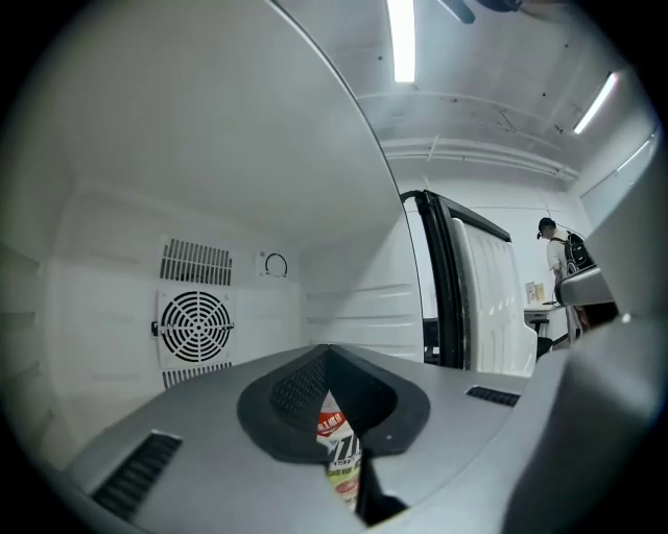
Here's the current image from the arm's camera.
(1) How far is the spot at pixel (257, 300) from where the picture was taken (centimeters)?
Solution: 22.3cm
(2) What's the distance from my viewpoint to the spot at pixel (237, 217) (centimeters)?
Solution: 18.1cm
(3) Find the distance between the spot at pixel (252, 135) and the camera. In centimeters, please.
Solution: 8.6cm
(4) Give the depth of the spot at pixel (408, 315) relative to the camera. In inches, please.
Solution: 7.6in
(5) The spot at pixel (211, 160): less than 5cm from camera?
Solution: no
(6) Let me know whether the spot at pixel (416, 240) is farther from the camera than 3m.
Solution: no
